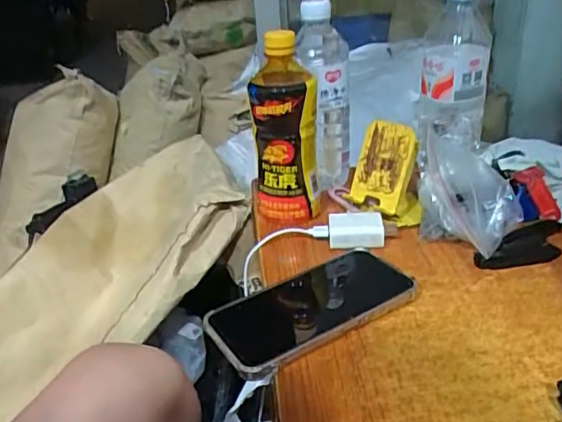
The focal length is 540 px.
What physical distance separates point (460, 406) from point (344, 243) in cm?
20.2

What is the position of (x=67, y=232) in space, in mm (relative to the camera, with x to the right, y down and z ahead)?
(-305, 31, 776)

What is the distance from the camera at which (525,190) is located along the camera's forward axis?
54.8cm

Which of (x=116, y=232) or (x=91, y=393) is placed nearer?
(x=91, y=393)

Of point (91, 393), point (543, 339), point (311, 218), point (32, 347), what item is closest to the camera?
point (91, 393)

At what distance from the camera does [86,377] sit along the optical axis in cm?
34.5

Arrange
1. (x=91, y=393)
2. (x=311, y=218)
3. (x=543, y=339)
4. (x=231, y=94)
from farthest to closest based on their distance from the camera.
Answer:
(x=231, y=94) > (x=311, y=218) > (x=543, y=339) > (x=91, y=393)

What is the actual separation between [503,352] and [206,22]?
170.8 centimetres

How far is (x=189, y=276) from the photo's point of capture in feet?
2.323

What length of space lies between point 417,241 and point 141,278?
1.374ft

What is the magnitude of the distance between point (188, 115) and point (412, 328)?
1089 millimetres

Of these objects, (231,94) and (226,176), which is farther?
(231,94)

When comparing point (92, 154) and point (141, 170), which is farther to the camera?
point (92, 154)

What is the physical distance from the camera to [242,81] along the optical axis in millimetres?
1374

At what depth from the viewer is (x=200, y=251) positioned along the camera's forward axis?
27.92 inches

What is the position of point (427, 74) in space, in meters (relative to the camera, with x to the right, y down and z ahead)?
(0.155, -0.145, 0.574)

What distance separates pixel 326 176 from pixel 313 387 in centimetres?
32.9

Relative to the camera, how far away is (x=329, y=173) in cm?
65.4

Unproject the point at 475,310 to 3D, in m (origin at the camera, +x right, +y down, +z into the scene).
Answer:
(0.157, 0.080, 0.437)

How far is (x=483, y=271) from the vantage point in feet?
1.571

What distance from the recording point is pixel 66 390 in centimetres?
33.9

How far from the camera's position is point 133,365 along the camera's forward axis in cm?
35.1

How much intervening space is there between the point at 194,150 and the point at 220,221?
0.593ft
